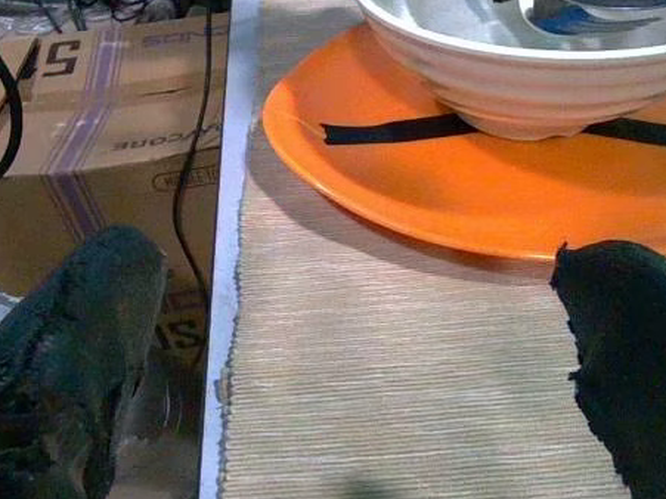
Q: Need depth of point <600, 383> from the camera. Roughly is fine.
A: Point <600, 383> lies at roughly 87 millimetres from the camera.
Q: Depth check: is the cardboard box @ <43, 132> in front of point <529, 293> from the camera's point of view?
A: No
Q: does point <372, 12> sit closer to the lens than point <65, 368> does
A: No
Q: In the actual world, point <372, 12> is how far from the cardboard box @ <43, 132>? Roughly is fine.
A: The distance separating point <372, 12> and the cardboard box @ <43, 132> is roughly 537 millimetres.
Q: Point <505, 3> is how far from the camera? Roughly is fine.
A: In camera coordinates, point <505, 3> has a depth of 275 millimetres.
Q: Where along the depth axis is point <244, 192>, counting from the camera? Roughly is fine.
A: The distance from the camera to point <244, 192> is 247 millimetres.
